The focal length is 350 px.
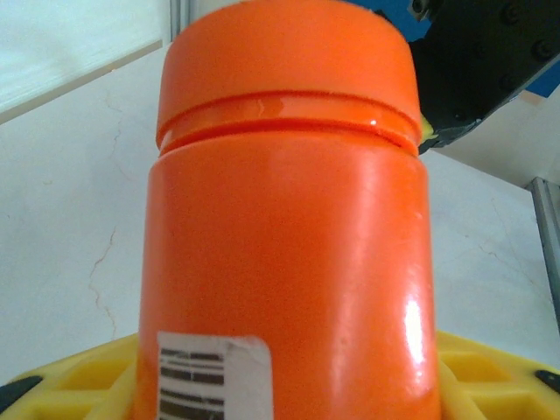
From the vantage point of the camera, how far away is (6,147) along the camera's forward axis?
39.8 cm

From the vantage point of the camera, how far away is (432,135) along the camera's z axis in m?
0.14

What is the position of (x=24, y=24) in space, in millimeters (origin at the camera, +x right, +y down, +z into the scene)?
(-315, -227, 419)

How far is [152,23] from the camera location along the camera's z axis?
62.6 centimetres

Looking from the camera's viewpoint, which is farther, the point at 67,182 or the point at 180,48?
the point at 67,182

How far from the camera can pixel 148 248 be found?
0.214 feet

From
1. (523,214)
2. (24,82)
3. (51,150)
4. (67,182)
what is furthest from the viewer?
(523,214)

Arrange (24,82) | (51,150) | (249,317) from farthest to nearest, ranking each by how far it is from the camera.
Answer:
(24,82) > (51,150) > (249,317)

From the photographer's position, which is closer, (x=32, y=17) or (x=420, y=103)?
(x=420, y=103)

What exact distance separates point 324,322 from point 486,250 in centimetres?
48.4

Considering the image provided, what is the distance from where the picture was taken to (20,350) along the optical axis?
10.41 inches

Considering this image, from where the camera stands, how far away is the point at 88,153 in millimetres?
419

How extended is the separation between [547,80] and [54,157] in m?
0.70

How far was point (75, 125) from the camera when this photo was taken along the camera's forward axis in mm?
447

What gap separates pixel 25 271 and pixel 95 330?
0.293 ft

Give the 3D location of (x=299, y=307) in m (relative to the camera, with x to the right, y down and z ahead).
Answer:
(0.003, 0.015, 0.052)

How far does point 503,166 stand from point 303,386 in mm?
711

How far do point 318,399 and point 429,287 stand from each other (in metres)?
0.03

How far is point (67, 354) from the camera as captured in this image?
26.9 cm

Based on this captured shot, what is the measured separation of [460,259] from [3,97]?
61.6cm

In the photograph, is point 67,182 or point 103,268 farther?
point 67,182

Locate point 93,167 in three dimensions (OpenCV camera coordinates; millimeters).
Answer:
(-222, -50, 405)

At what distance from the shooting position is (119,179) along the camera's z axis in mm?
402
